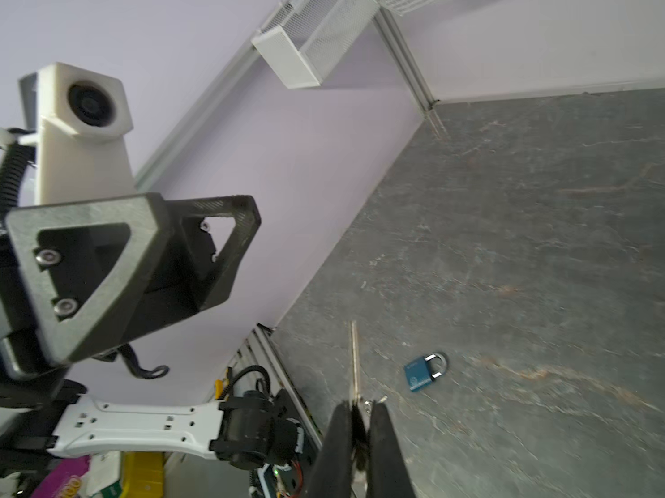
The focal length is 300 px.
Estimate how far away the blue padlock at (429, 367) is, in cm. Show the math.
True span ≈ 6.3 cm
Edge pixels: (407, 379), (446, 359)
Span in pixels = √((446 − 407)² + (379 − 359)²) = 44 px
Depth = focal length × true span / span in pixels = 300 × 6.3 / 44 = 43.0 cm
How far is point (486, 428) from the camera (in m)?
0.364
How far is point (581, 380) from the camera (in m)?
0.332
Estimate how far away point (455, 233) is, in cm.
54.2
